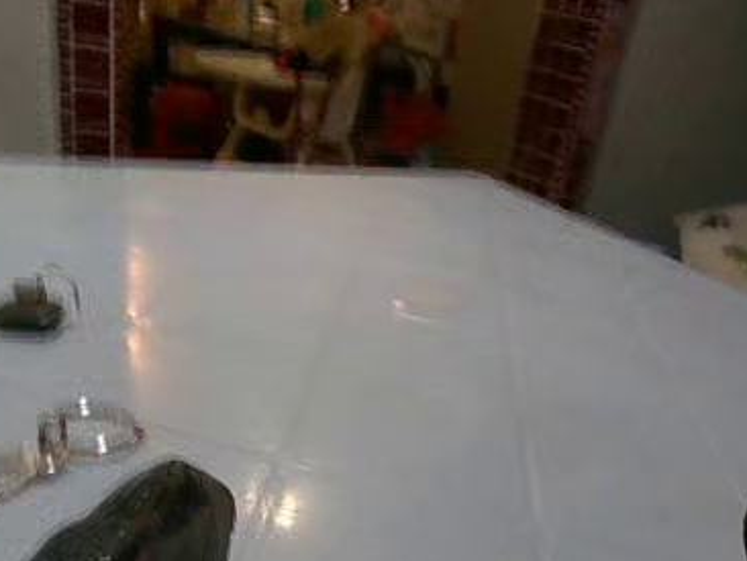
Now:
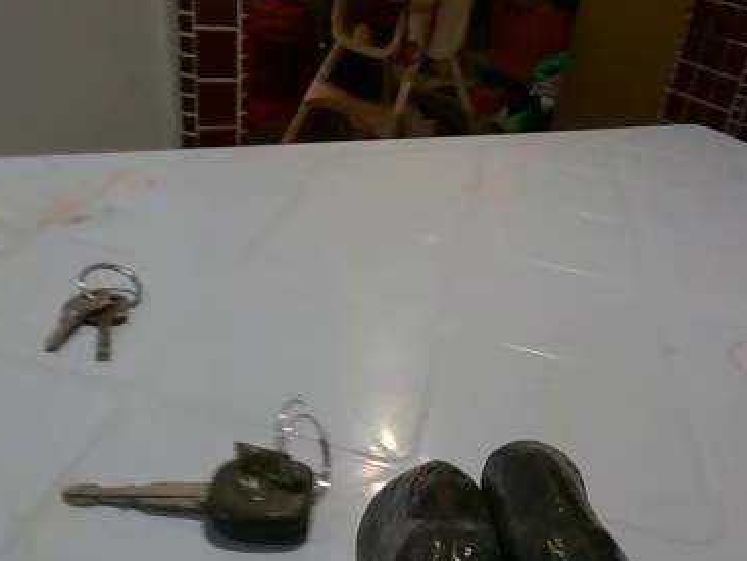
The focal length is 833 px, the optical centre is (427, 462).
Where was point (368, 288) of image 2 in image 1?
[154, 242]
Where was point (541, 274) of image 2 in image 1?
[293, 246]
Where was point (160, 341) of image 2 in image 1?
out of view
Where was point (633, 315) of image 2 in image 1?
[348, 269]
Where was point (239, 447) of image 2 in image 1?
[16, 285]
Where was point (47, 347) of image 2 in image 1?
out of view
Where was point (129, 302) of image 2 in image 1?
out of view
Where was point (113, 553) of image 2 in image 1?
out of view
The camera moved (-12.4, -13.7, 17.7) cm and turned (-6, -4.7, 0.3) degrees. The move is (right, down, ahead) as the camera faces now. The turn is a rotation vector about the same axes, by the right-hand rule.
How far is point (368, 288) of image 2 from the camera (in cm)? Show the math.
Same point in image 1: (154, 242)
Lens distortion: small
Corrected for the turn = (154, 242) rotated by (6, 4.7, -0.3) degrees = (219, 153)
Parallax in x = 219 - 368 = -149 px
Pixels from centre = 219 - 427 = -208 px
Depth = (focal length * move right - pixels from centre * move ahead) / parallax = (833 * (-12.4) - (-208) * 17.7) / (-149) = (-10329.2 - (-3681.6)) / (-149) = -6647.6 / (-149) = 44.6 cm
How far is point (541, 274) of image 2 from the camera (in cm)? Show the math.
Same point in image 1: (293, 246)
Lens distortion: small
Corrected for the turn = (293, 246) rotated by (6, 4.7, -0.3) degrees = (358, 153)
Parallax in x = 358 - 541 = -183 px
Pixels from centre = 358 - 427 = -69 px
Depth = (focal length * move right - pixels from centre * move ahead) / parallax = (833 * (-12.4) - (-69) * 17.7) / (-183) = (-10329.2 - (-1221.3)) / (-183) = -9107.9 / (-183) = 49.8 cm
